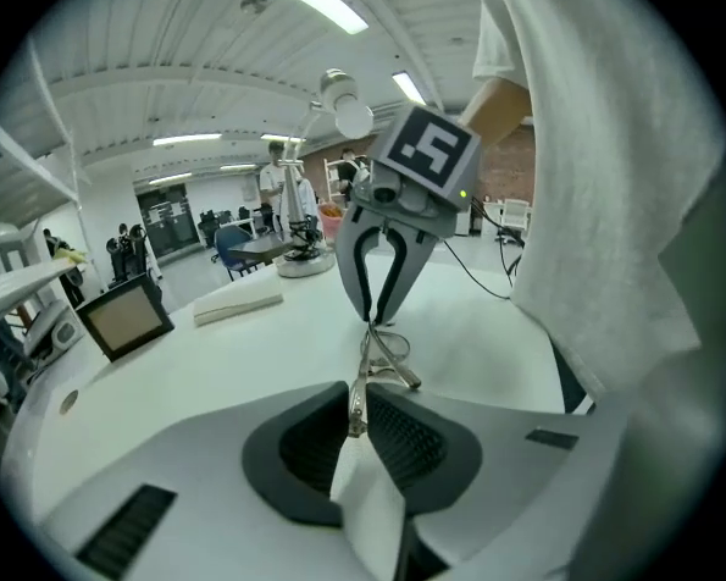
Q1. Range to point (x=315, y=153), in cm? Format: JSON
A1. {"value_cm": 442.8}

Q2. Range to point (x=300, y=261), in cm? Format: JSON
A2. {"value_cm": 40.6}

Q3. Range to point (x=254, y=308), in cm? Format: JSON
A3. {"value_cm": 28.2}

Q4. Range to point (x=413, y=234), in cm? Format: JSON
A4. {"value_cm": 16.7}

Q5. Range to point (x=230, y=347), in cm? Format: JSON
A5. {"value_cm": 20.5}

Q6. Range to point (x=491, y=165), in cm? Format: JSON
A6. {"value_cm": 316.5}

